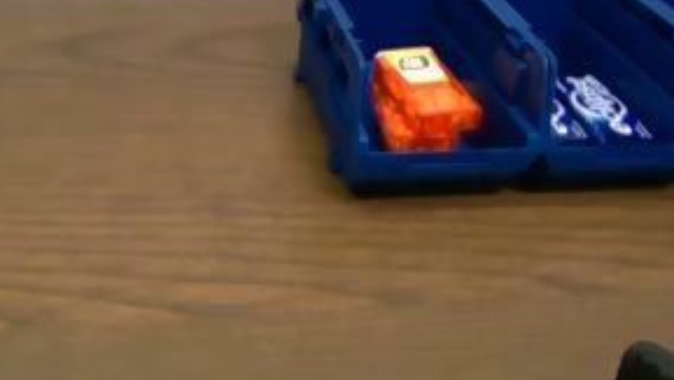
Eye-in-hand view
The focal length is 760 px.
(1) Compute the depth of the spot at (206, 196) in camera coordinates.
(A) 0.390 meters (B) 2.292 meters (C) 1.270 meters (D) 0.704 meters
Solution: A
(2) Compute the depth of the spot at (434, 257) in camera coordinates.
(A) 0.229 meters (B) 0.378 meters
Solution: B
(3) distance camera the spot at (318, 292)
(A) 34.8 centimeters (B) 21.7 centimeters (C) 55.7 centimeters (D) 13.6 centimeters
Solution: A
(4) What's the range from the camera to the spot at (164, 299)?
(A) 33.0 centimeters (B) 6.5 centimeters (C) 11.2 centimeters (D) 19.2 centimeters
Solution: A
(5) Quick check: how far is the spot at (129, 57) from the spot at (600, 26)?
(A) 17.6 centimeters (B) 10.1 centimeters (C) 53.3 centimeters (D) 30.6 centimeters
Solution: D
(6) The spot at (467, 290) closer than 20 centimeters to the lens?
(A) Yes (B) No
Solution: B
